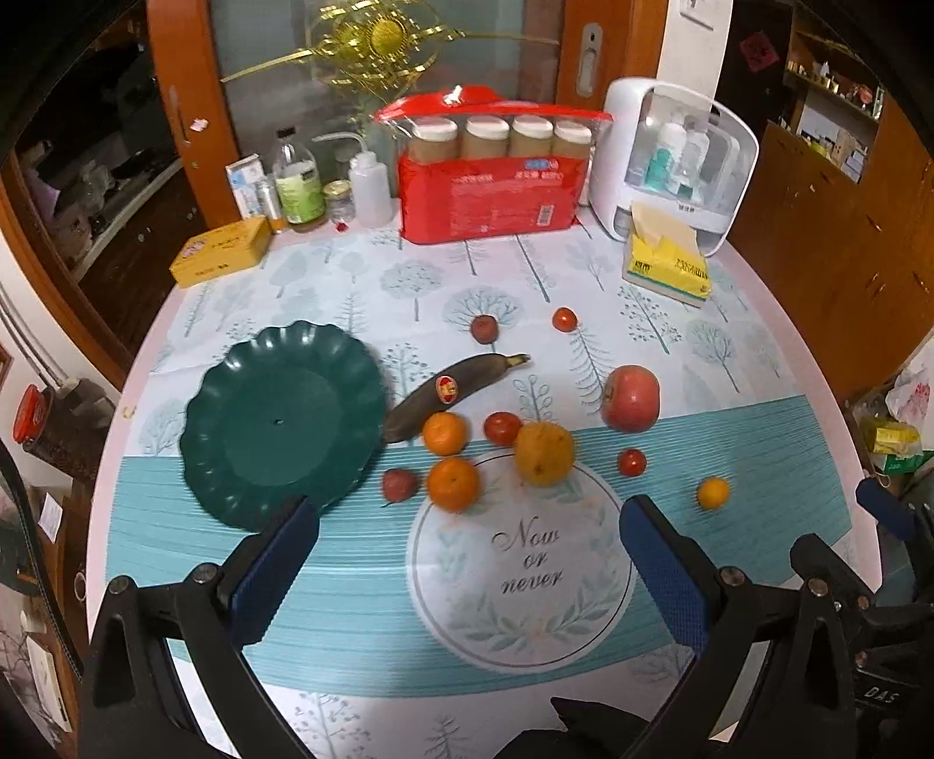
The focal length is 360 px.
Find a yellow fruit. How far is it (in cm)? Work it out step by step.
Location: (544, 454)
Edge pixels: (544, 421), (544, 486)
Size in pixels = 486 - 421 = 65 px
True size ≈ 5.5 cm
Depth = focal length * true size / size in pixels = 360 * 5.5 / 65 = 30.5 cm
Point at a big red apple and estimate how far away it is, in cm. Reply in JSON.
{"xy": [631, 399], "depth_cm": 30.1}
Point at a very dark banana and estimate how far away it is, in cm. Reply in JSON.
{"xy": [450, 389], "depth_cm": 33.4}
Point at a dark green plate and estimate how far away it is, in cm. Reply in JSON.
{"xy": [281, 418], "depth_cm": 34.0}
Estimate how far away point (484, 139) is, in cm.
37.1
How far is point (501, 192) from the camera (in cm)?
44.4
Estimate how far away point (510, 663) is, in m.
0.230
